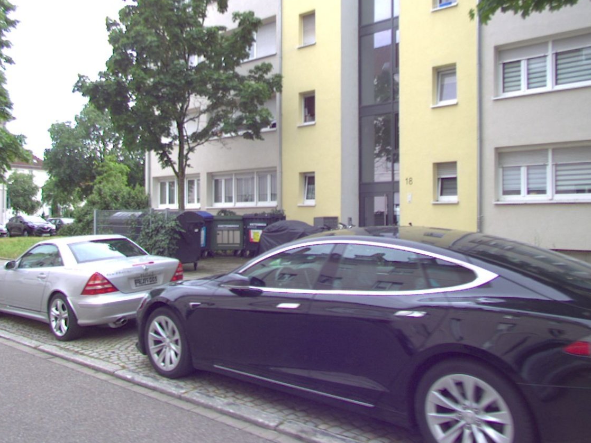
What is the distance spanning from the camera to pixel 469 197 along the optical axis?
1506cm

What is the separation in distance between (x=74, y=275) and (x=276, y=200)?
43.5 feet

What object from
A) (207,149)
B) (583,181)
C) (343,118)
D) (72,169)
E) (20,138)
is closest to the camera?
(583,181)

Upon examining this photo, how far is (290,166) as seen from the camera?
1882 centimetres

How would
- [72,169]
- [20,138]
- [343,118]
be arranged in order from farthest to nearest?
[72,169] → [20,138] → [343,118]

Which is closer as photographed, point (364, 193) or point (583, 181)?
point (583, 181)

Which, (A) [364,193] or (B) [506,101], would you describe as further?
(A) [364,193]

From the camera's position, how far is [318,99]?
1806 cm

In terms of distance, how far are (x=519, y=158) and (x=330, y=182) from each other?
5819mm

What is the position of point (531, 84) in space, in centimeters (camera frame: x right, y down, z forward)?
(622, -355, 1438)

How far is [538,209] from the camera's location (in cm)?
1399

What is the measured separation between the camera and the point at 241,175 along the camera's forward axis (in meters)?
20.7

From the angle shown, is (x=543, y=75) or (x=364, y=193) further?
(x=364, y=193)

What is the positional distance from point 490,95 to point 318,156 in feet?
19.1

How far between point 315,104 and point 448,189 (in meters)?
6.60

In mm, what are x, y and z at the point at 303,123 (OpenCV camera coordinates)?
(275, -3416, 18858)

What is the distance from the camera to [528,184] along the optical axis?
569 inches

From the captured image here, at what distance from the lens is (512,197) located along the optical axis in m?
14.7

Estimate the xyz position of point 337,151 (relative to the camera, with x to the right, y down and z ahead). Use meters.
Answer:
(1.36, -2.28, 17.65)

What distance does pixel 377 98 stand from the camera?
19.6 m

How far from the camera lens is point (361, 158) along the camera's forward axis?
61.0 ft

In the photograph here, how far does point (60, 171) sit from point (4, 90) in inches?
1046

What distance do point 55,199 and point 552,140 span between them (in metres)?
60.9
